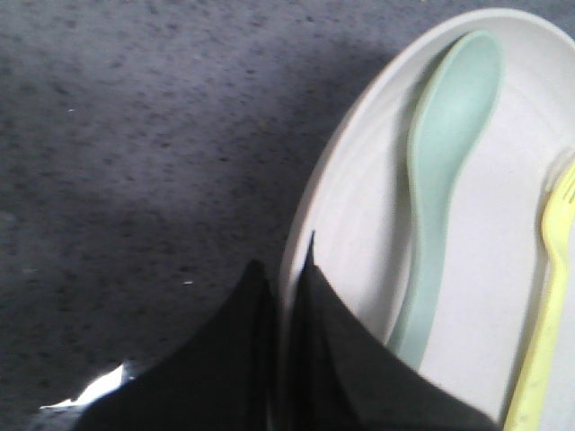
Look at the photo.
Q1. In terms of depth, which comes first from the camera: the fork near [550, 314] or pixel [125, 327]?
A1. Pixel [125, 327]

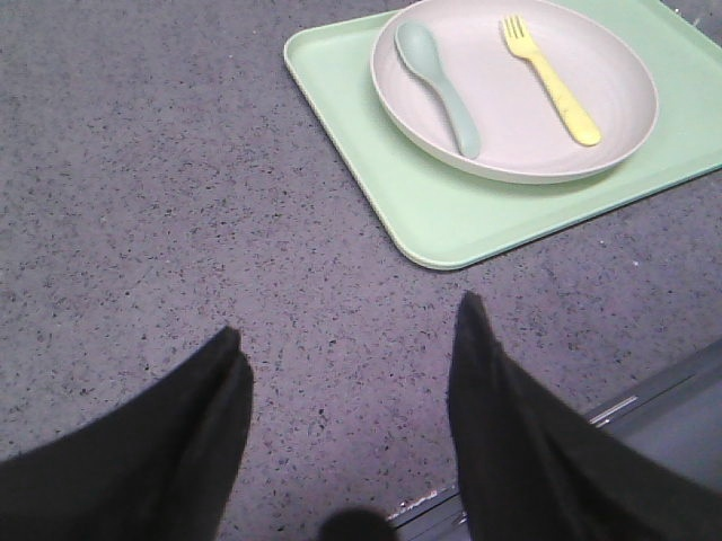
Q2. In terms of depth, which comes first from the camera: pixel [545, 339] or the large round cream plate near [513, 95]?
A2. Pixel [545, 339]

